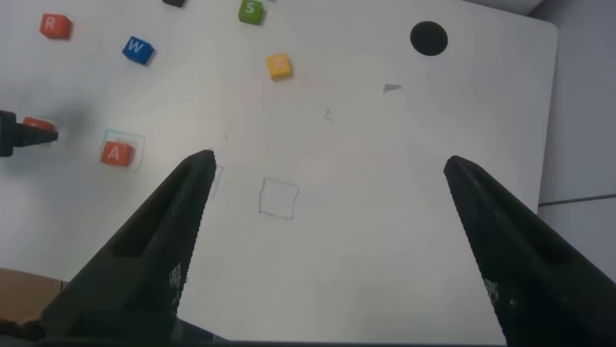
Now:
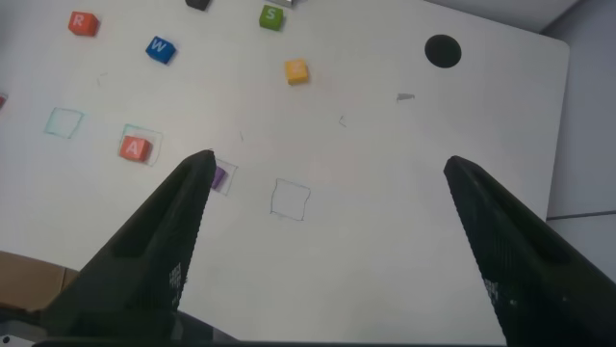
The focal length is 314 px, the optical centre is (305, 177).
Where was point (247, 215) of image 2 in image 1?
[236, 217]
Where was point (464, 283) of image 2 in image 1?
[458, 275]
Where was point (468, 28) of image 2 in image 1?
[454, 14]
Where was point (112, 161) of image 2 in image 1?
[93, 168]
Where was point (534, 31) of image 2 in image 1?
[522, 13]
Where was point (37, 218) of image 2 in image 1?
[19, 230]
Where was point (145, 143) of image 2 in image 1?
[127, 148]
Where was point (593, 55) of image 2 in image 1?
[581, 37]
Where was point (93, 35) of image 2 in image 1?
[67, 37]
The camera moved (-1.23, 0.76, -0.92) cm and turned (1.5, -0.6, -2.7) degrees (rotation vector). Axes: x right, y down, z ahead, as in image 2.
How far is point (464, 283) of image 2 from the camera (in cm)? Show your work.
In image 1: (458, 275)
Lens distortion: small
Without the rotation = (458, 275) rotated by (-1.5, 0.6, 2.7) degrees = (458, 292)
Disparity in y = 292 - 283 = 9 px, too small to triangulate
Depth ~ 42.6 cm
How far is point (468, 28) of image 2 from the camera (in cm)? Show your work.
In image 1: (454, 14)
Lens distortion: small
Without the rotation = (454, 14) rotated by (-1.5, 0.6, 2.7) degrees = (463, 31)
Disparity in x = 463 - 468 = -5 px, too small to triangulate
Depth ~ 50.3 cm
